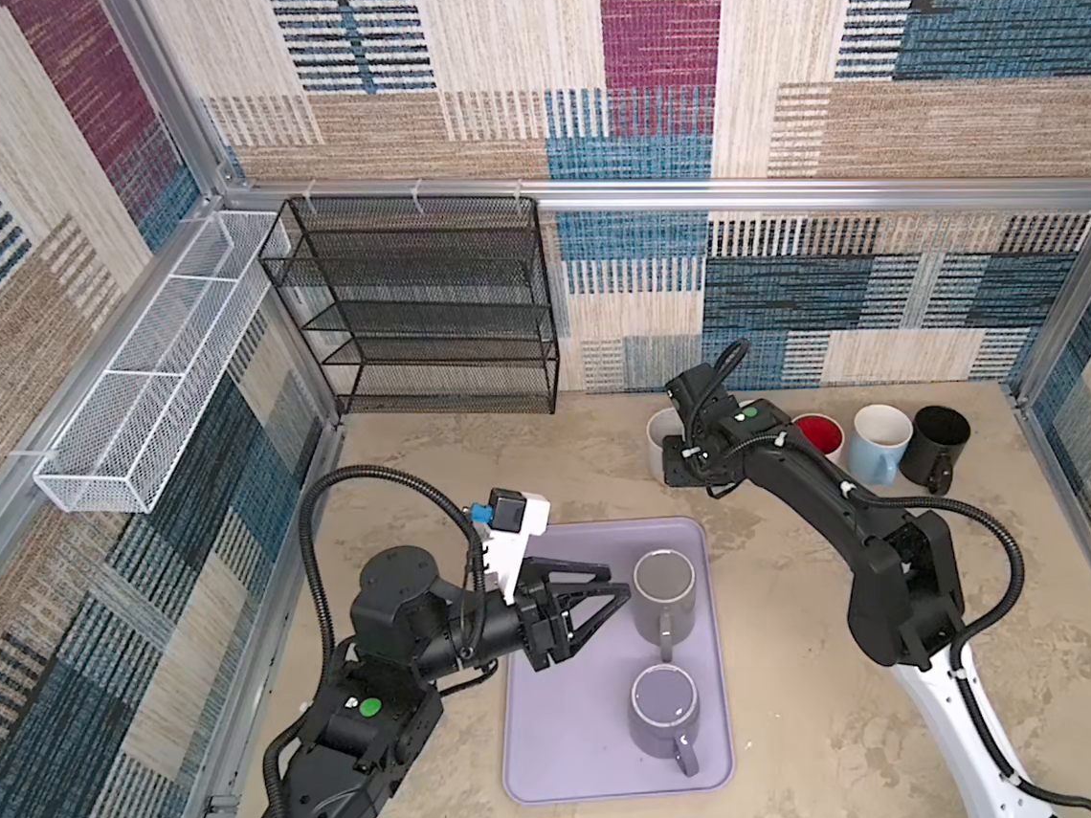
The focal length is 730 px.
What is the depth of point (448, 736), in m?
0.879
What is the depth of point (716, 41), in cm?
83.3
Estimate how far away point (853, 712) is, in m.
0.892
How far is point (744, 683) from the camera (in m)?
0.913
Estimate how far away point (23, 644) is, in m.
0.659
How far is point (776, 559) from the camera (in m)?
1.034
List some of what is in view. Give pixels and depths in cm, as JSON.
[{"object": "purple ceramic mug", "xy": [663, 724], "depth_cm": 79.5}, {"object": "black ceramic mug", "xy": [939, 432], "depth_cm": 104.5}, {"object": "grey ceramic mug", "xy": [663, 578], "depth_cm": 88.1}, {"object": "black wire mesh shelf", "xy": [407, 304], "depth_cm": 112.1}, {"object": "white wire mesh basket", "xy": [119, 455], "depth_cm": 71.1}]
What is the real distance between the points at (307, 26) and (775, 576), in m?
0.876
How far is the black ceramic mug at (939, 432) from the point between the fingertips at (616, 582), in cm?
60.1
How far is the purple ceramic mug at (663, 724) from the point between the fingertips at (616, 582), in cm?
21.7
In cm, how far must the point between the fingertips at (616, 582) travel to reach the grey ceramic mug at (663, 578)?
21.4
